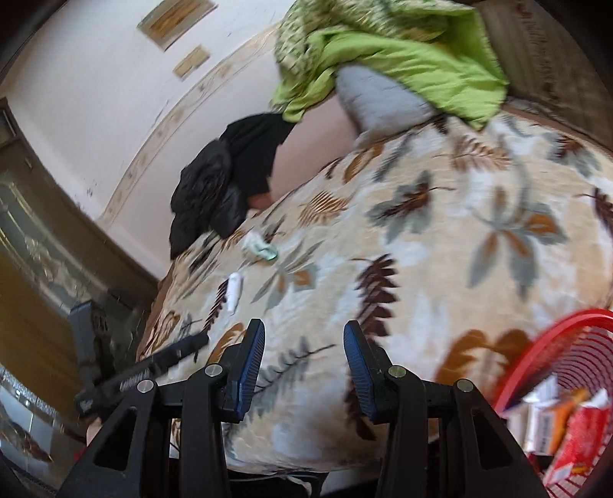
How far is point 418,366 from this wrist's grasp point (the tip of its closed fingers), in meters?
0.140

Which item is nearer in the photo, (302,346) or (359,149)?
(302,346)

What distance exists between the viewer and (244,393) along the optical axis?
0.236 feet

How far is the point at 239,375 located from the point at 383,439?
19.4 cm

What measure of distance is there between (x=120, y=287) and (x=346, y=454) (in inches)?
53.91

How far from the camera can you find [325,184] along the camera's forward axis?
0.601m

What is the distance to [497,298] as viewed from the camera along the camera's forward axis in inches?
6.73

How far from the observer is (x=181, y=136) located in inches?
34.42

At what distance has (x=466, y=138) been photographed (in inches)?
12.60

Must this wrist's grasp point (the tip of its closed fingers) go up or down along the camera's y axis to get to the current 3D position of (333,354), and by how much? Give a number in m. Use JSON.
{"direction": "down", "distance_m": 0.067}

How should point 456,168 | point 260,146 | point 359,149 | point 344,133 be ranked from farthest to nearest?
point 260,146 > point 344,133 > point 359,149 > point 456,168

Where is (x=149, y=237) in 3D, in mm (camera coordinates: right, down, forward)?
(-912, -163, 1190)

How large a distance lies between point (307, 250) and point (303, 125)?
0.498 meters

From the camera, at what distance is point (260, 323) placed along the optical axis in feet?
0.379

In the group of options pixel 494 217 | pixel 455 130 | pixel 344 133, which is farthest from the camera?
pixel 344 133

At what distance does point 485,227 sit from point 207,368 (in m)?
0.307

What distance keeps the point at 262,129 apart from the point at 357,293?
720 mm

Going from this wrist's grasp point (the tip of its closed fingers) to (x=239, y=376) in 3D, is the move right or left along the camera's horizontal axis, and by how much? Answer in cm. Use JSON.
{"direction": "left", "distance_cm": 2.4}

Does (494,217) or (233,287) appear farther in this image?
(233,287)

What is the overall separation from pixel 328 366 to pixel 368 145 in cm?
57.7

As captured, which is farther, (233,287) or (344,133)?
(344,133)

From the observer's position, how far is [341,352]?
0.253m

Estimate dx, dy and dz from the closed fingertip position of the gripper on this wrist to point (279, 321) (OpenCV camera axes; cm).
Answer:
(-3.7, 5.1, 22.4)

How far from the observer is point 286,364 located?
0.287 metres

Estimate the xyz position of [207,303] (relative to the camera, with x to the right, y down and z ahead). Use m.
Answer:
(-0.236, 0.096, 0.548)

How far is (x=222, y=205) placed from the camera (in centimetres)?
76.7

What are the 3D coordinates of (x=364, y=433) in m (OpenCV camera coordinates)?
(0.062, 0.169, 0.187)
